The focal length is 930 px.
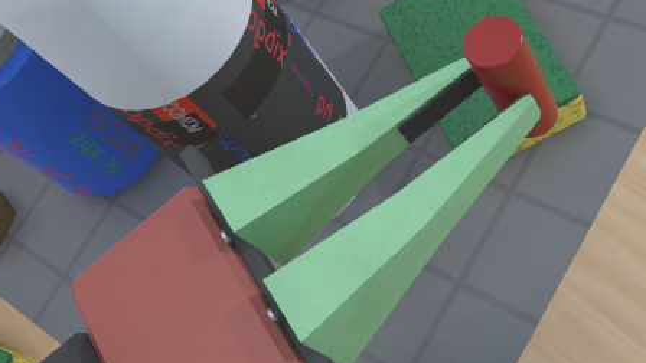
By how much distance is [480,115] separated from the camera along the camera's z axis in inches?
17.97

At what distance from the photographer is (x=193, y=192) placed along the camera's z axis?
32.5cm

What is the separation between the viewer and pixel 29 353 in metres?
0.535

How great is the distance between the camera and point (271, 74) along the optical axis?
392mm

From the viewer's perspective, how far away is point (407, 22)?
0.492 meters

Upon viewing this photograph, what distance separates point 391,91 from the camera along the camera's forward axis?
0.514m

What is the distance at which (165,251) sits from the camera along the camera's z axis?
1.043 ft
